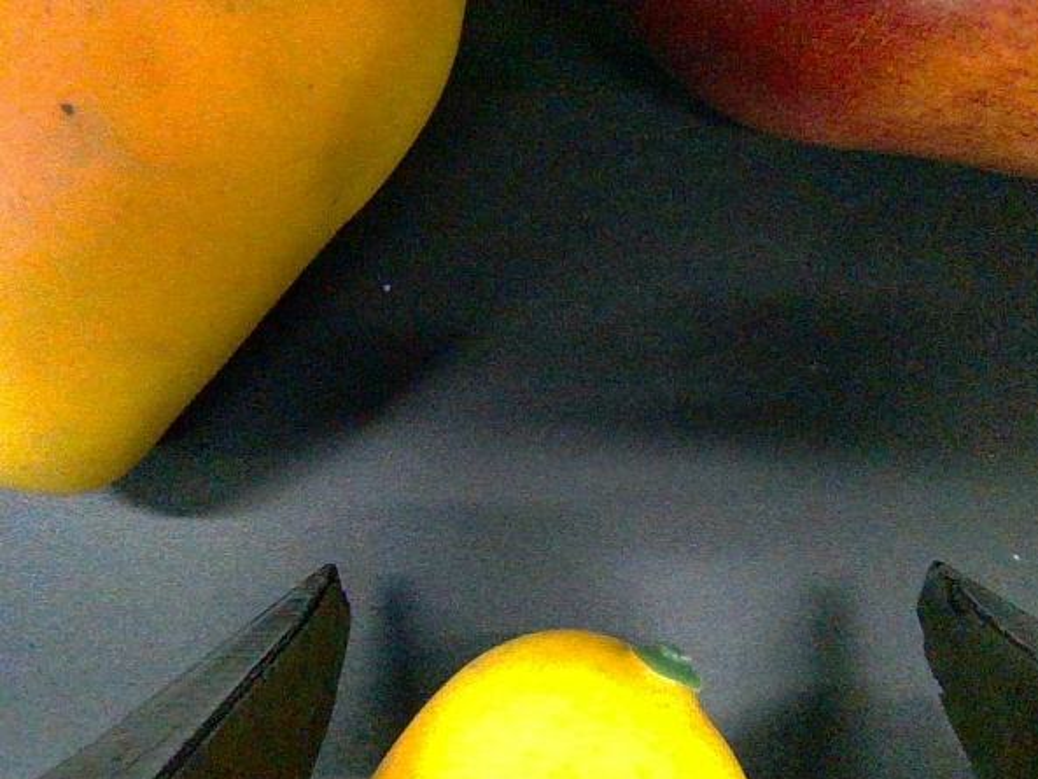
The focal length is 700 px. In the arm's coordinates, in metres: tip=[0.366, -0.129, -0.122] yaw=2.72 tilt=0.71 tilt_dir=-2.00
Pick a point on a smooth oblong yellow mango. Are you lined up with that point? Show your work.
Smooth oblong yellow mango: at (561, 753)
Spot straight below the gripper: (605, 580)
Offset right in the picture ≈ -0.007 m
Offset up in the picture ≈ -0.018 m
Picture right, in the arm's axes = (cos(yaw), sin(yaw)) = (cos(2.72), sin(2.72)) = (-0.912, 0.409)
Picture up, in the arm's axes = (-sin(yaw), cos(yaw)) = (-0.409, -0.912)
Move = offset right × picture right + offset up × picture up = -0.007 × (-0.912, 0.409) + (-0.018) × (-0.409, -0.912) = (0.014, 0.014) m
Target = tip + move = (0.366, -0.129) + (0.014, 0.014) = (0.380, -0.115) m
Distance to move = √(0.014² + 0.014²) = 0.01980 m
Lined up (within 0.02 m)? 0.01980 < 0.02, so yes
